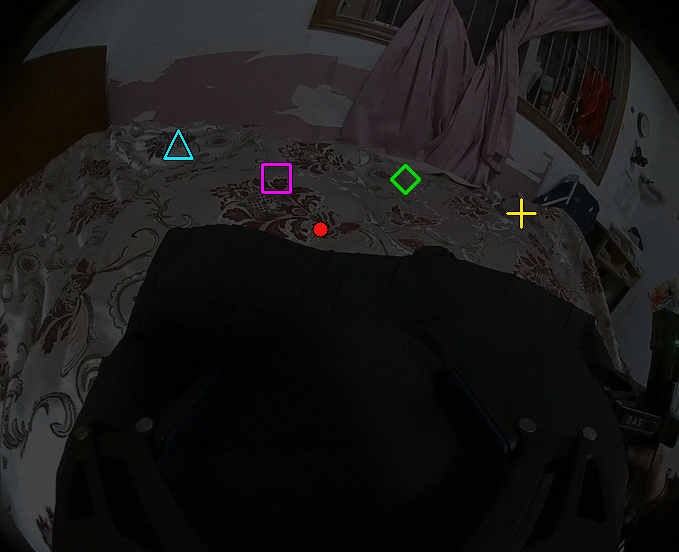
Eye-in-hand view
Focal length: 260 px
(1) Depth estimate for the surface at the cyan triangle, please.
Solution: 0.52 m
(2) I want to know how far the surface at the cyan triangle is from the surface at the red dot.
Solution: 0.56 m
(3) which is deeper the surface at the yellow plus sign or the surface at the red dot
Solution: The surface at the yellow plus sign
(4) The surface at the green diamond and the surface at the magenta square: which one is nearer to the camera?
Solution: The surface at the magenta square
